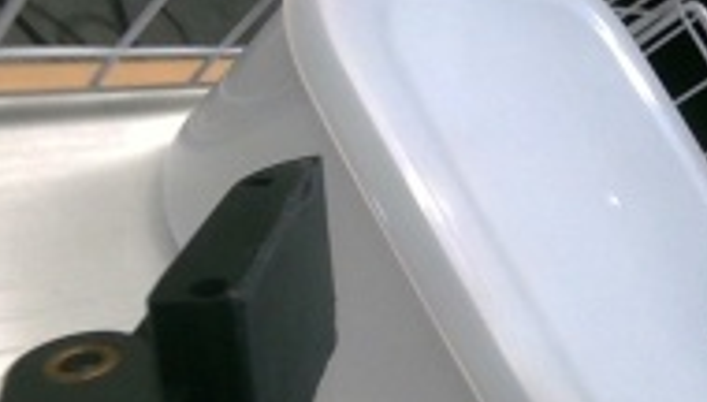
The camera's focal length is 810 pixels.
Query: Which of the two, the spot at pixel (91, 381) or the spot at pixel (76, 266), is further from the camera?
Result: the spot at pixel (76, 266)
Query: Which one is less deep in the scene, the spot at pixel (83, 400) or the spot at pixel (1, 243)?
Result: the spot at pixel (83, 400)
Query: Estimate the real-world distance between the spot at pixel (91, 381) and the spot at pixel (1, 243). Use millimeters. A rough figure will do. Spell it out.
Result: two hundred ninety-eight millimetres
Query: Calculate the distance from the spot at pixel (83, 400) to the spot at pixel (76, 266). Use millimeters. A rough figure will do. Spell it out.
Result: three hundred five millimetres
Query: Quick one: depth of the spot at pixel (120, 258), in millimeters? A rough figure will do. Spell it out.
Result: three hundred seventy-eight millimetres
